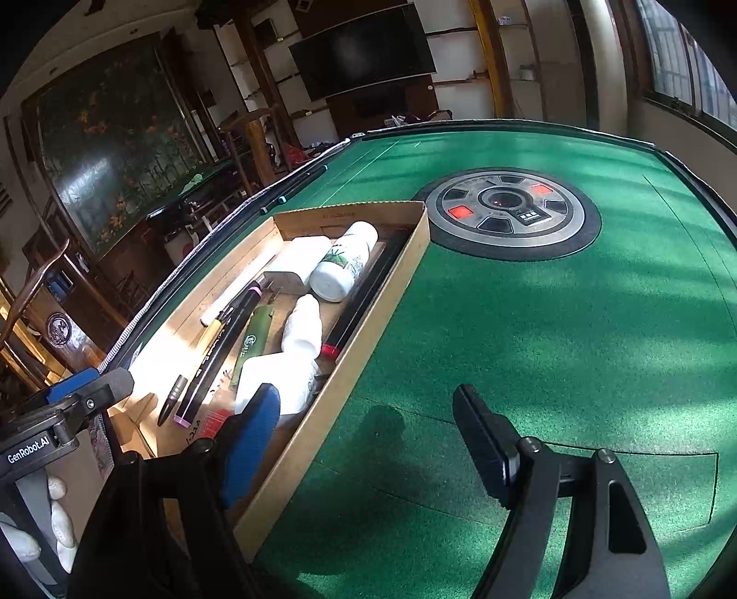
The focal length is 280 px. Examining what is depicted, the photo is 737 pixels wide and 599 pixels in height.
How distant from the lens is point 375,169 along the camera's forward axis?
0.463 metres

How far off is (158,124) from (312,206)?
3385 mm

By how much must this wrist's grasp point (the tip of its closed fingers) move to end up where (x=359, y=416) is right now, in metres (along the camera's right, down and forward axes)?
(-0.005, 0.026, 0.032)

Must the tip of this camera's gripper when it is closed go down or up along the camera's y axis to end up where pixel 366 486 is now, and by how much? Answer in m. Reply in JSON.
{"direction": "down", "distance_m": 0.057}

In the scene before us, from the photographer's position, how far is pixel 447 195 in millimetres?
321

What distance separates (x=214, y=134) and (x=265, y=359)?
12.463ft

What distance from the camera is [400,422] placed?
0.495ft

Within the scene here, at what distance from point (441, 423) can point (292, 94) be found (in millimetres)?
3223

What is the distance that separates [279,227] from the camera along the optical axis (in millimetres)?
340

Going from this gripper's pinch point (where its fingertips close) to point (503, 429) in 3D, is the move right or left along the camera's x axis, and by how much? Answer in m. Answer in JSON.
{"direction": "right", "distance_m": 0.043}

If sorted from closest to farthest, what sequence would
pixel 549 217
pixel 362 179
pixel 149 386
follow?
1. pixel 149 386
2. pixel 549 217
3. pixel 362 179

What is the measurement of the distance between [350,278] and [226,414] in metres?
0.140

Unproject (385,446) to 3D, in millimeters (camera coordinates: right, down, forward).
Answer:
(10, 75, 143)

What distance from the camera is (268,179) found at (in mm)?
1400

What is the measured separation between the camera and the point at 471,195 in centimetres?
30.7

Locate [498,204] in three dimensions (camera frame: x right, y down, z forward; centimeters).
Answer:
(14.7, -11.9, 27.9)

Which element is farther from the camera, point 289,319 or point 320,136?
point 320,136

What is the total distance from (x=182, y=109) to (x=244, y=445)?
3.865m

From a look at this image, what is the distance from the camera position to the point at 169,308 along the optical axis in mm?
335

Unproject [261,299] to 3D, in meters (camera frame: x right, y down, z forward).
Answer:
(-0.103, -0.011, 0.264)

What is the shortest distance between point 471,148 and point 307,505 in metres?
0.568

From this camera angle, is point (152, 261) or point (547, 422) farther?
point (152, 261)

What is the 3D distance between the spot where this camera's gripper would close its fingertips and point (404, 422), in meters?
0.040

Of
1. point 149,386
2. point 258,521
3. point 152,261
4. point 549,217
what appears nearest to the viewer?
point 258,521

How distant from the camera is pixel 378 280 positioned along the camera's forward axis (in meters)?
0.219

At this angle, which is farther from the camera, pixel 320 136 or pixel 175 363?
pixel 320 136

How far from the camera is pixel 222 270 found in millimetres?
287
